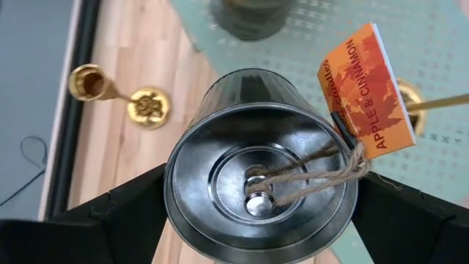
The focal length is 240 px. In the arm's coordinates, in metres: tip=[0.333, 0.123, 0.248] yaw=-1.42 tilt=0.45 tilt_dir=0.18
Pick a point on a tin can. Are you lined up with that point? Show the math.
Tin can: at (258, 127)
Going straight down, the gripper lands at: (258, 175)
Error right in the picture ≈ -0.001 m
Error up in the picture ≈ 0.018 m
Picture right, in the arm's axes = (cos(yaw), sin(yaw)) = (cos(-1.42), sin(-1.42)) = (0.150, -0.989)
Picture up, in the arm's axes = (-sin(yaw), cos(yaw)) = (0.989, 0.150)
Move = error right × picture right + error up × picture up = -0.001 × (0.150, -0.989) + 0.018 × (0.989, 0.150) = (0.018, 0.004) m
New position = tip + move = (0.333, 0.123) + (0.018, 0.004) = (0.351, 0.127) m
Distance to move = √(0.018² + 0.004²) = 0.018 m
Lined up (within 0.02 m)? 0.018 < 0.02, so yes
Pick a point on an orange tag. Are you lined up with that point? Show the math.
Orange tag: at (357, 80)
Going straight down, the gripper lands at: (258, 175)
Error right in the picture ≈ 0.037 m
Error up in the picture ≈ 0.037 m
Picture right, in the arm's axes = (cos(yaw), sin(yaw)) = (cos(-1.42), sin(-1.42)) = (0.150, -0.989)
Picture up, in the arm's axes = (-sin(yaw), cos(yaw)) = (0.989, 0.150)
Move = error right × picture right + error up × picture up = 0.037 × (0.150, -0.989) + 0.037 × (0.989, 0.150) = (0.042, -0.031) m
New position = tip + move = (0.333, 0.123) + (0.042, -0.031) = (0.375, 0.092) m
Distance to move = √(0.042² + (-0.031)²) = 0.052 m
Lined up (within 0.02 m)? 0.052 ≥ 0.02, so no
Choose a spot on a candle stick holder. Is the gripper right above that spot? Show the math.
Candle stick holder: at (91, 86)
Going straight down, the gripper lands at: (258, 175)
Error right in the picture ≈ -0.147 m
Error up in the picture ≈ 0.075 m
Picture right, in the arm's axes = (cos(yaw), sin(yaw)) = (cos(-1.42), sin(-1.42)) = (0.150, -0.989)
Picture up, in the arm's axes = (-sin(yaw), cos(yaw)) = (0.989, 0.150)
Move = error right × picture right + error up × picture up = -0.147 × (0.150, -0.989) + 0.075 × (0.989, 0.150) = (0.052, 0.157) m
New position = tip + move = (0.333, 0.123) + (0.052, 0.157) = (0.385, 0.280) m
Distance to move = √(0.052² + 0.157²) = 0.165 m
Lined up (within 0.02 m)? 0.165 ≥ 0.02, so no
